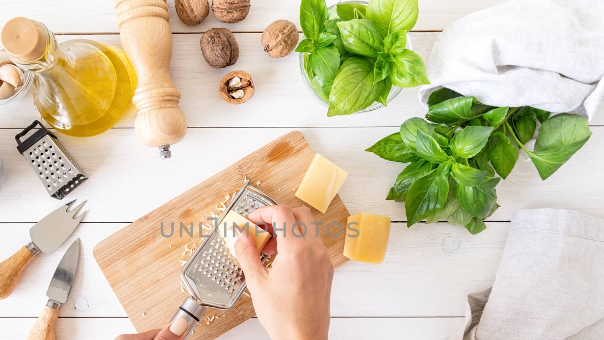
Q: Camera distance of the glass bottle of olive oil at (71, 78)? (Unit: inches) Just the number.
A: 20.6
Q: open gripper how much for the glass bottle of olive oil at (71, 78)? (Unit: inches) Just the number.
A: 3.7
